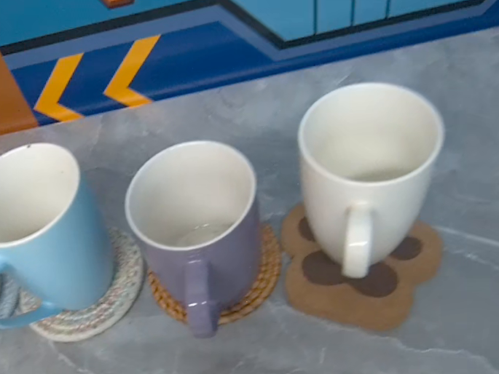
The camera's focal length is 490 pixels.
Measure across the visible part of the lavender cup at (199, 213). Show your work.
Actual span ≈ 11.1 cm
Edge pixels: (168, 149), (240, 298)
Span in pixels = sqrt((240 - 168)^2 + (298 - 149)^2) = 165 px
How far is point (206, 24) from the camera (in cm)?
49.8
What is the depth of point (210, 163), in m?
0.35
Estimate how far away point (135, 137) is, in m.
0.51
